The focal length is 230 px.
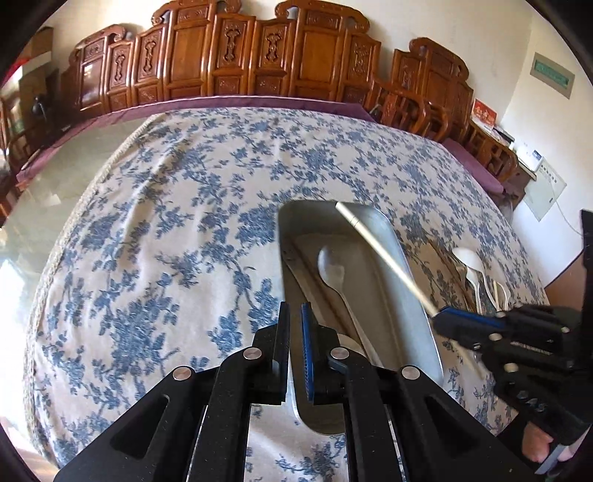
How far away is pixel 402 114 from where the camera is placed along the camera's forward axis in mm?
782

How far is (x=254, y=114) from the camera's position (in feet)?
1.664

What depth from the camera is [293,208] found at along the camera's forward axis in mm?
233

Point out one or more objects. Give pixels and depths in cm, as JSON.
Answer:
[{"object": "metal spoon", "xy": [332, 271], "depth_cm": 24.1}, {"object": "blue-flowered tablecloth", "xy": [167, 241], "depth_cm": 23.9}]

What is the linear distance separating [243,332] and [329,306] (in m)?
0.087

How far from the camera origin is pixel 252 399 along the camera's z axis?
6.6cm

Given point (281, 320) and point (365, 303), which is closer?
point (281, 320)

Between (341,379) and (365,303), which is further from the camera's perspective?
(365,303)

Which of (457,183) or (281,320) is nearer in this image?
(281,320)

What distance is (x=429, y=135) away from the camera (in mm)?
794

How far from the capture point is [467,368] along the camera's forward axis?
0.622 ft

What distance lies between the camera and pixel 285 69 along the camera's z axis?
36.23 inches

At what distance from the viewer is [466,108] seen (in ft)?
3.422

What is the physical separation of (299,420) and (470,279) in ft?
0.958

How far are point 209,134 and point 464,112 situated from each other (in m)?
1.715

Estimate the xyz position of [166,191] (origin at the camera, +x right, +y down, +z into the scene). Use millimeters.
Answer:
(-191, -89, 288)

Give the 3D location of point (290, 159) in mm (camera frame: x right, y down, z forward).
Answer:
(-10, -162, 377)

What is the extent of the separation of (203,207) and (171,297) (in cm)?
13.0
